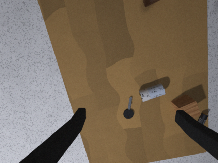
Prompt: what is distance between the key located at <128, 110> and the battery located at <152, 92>
Give it in inches.
Response: Roughly 2.8 inches.

Prompt: Distance of the key located at <128, 110> from camera < 6 inches? Write 1 for yes and 0 for no.
Response: 0

Prompt: Let me know the depth of the block located at <186, 105>. Give it in inches.
Response: Roughly 11.0 inches.

